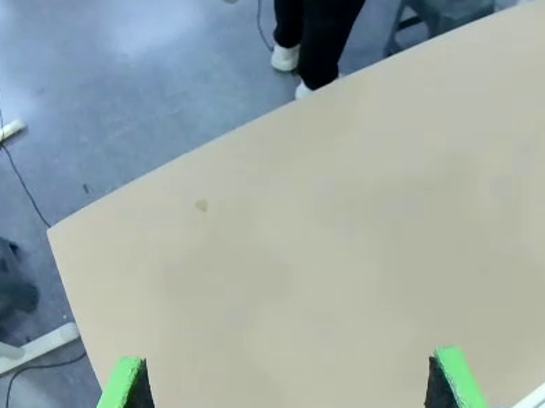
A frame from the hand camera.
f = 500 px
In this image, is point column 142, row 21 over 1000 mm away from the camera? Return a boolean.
True

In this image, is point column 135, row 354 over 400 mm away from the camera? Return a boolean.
True

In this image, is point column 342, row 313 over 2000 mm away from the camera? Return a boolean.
False

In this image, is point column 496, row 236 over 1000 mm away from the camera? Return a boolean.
False

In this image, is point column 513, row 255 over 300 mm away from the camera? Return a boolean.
True

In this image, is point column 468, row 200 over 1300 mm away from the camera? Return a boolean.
False

